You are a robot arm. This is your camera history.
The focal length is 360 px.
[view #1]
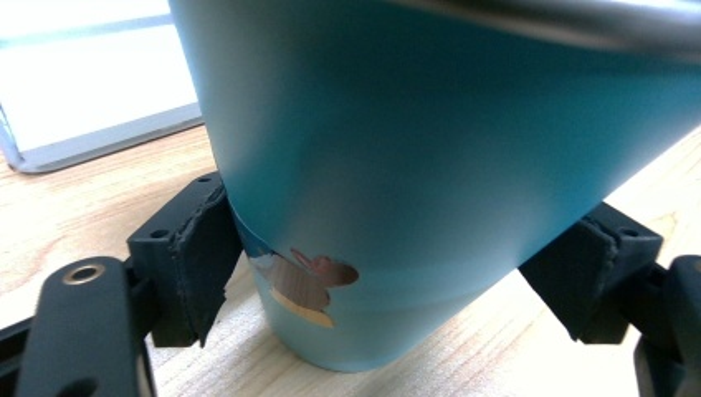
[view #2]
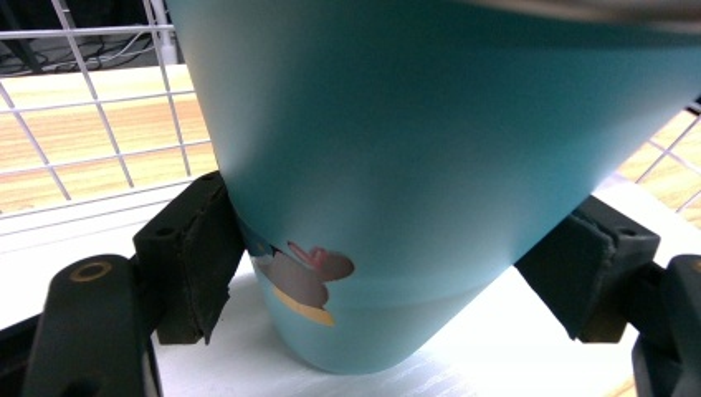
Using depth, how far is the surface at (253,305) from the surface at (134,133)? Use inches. 5.5
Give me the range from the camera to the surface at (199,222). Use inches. 3.0
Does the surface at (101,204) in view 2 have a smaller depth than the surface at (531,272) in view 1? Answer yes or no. No
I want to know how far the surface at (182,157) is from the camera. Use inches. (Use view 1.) 6.2
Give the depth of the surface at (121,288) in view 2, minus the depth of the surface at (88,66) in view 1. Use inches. -4.4
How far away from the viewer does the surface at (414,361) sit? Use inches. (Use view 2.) 5.2
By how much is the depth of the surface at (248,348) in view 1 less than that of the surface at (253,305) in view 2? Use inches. 1.4
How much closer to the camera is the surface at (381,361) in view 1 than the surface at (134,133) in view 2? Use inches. 4.2
